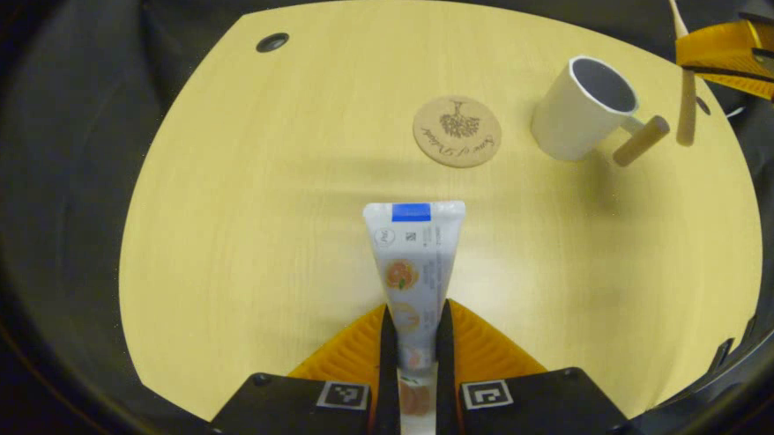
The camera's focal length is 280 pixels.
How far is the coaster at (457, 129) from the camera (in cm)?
32.2
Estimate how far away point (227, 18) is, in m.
0.456
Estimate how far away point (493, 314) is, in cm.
23.3
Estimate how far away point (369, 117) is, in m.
0.313
